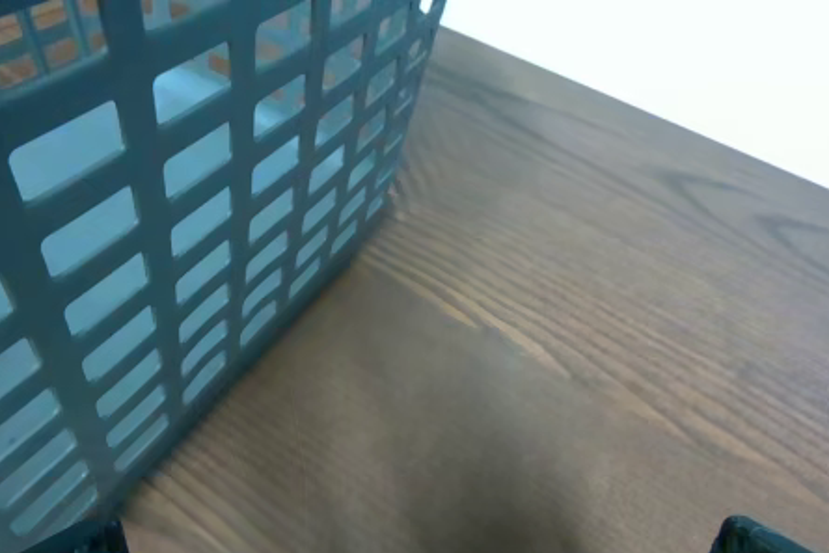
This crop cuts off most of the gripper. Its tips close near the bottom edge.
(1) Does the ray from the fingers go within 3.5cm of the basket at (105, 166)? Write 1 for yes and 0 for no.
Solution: 0
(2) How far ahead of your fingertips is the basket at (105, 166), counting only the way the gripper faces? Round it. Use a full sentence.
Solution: The basket at (105, 166) lies ahead of the gripper tips, along the gripper axis, by 6cm.
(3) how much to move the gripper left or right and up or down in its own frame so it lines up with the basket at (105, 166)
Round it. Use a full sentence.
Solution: The alignment correction needed for the basket at (105, 166) in the gripper's own frame is 7cm left and 5cm up.
